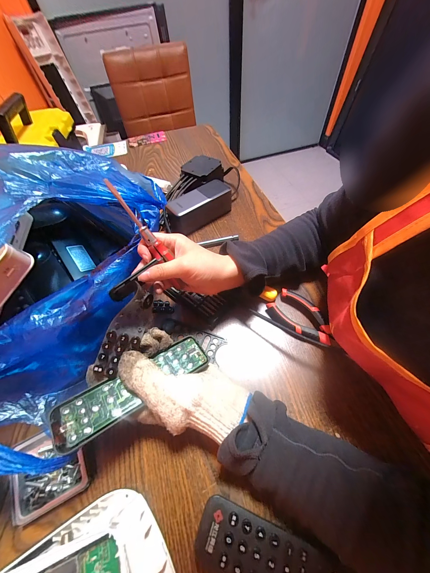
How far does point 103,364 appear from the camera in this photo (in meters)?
0.222

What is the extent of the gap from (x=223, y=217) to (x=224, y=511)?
1.426 feet

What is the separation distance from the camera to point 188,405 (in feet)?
0.663

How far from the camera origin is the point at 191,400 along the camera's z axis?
0.204 m

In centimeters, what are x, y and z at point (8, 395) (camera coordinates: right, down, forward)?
(-22.9, 12.1, 23.9)

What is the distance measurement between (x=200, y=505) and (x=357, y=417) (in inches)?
7.58

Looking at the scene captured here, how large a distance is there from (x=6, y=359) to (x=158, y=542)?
0.227 meters

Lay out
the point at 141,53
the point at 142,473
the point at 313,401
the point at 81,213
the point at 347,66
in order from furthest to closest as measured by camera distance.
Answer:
the point at 347,66 → the point at 141,53 → the point at 81,213 → the point at 313,401 → the point at 142,473

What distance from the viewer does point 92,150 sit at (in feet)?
2.148

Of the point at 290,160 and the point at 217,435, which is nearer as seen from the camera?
the point at 217,435

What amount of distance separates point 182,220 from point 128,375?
0.322 metres

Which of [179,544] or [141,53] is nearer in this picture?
[179,544]

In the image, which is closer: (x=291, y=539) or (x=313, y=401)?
(x=291, y=539)

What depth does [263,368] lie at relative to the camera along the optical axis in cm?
28.3

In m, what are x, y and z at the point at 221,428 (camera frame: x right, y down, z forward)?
(0.006, 0.133, 0.203)

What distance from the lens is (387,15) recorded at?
3.829 ft

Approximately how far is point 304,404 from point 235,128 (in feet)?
6.044

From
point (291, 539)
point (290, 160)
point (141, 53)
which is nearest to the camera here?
point (291, 539)

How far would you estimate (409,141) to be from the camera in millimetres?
1479

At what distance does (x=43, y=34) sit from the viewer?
0.967 m

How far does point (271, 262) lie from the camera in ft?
0.971

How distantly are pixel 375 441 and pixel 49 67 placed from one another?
5.838ft

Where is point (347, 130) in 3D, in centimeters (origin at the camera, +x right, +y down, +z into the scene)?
(98.7, -116.3, 160.7)
